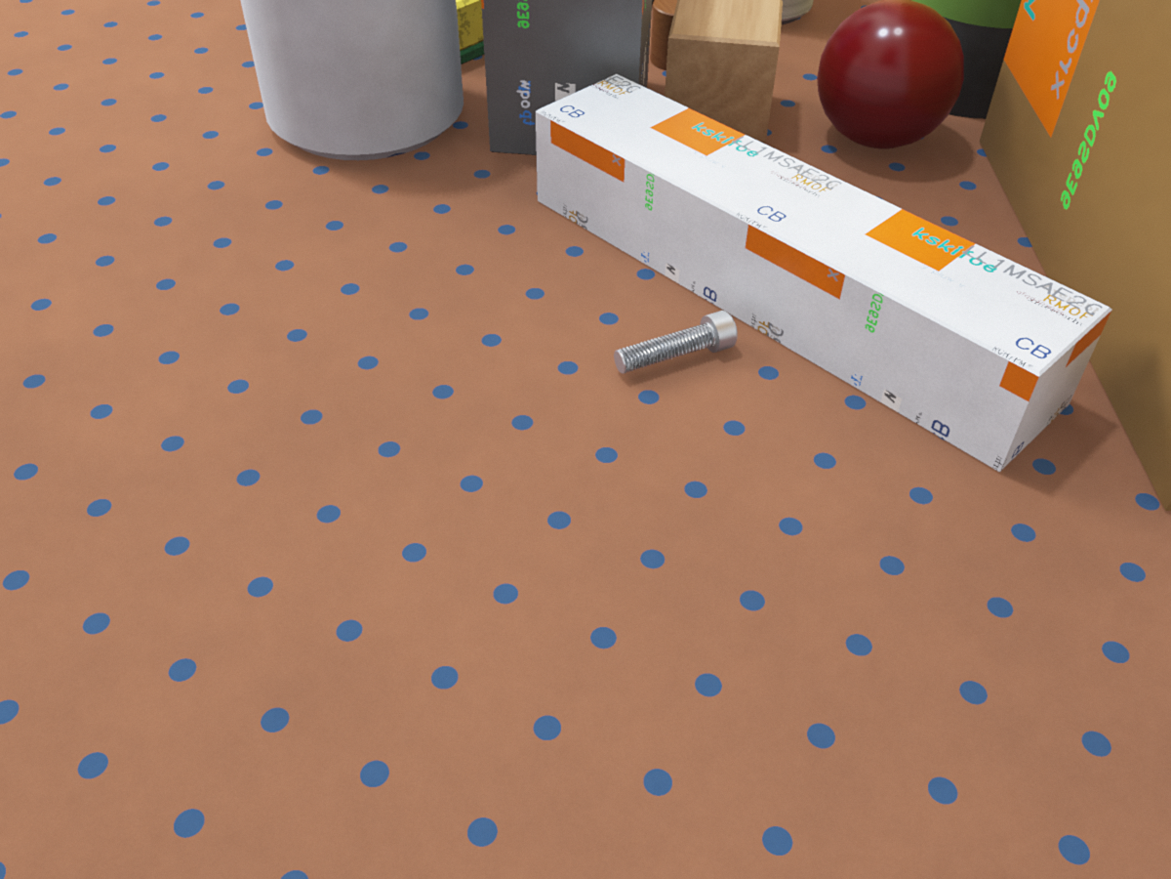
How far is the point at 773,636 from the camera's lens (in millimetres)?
270

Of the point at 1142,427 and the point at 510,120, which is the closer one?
the point at 1142,427

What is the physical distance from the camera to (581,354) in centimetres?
34.7

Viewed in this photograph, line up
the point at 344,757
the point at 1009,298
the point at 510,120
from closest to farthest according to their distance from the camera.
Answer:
1. the point at 344,757
2. the point at 1009,298
3. the point at 510,120

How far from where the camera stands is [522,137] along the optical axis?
0.430 m

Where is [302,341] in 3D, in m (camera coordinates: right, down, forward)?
(-0.093, -0.032, 0.350)

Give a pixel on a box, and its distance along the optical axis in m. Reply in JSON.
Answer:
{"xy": [822, 267], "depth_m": 0.321}

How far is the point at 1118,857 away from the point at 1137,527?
10.1cm

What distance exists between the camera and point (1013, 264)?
0.319 metres

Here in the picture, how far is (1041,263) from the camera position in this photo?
38.4 cm

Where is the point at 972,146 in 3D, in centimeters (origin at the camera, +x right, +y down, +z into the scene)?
(16.2, -12.2, 44.4)

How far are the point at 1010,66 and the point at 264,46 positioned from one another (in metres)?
0.287

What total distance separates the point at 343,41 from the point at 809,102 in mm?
204

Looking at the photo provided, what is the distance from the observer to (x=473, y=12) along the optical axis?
481 mm

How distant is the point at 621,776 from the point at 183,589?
0.125m

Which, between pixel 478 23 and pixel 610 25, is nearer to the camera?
pixel 610 25

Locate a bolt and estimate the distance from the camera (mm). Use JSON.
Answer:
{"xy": [680, 343], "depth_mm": 338}

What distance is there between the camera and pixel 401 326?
1.169 feet

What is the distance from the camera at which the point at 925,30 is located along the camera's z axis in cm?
40.1
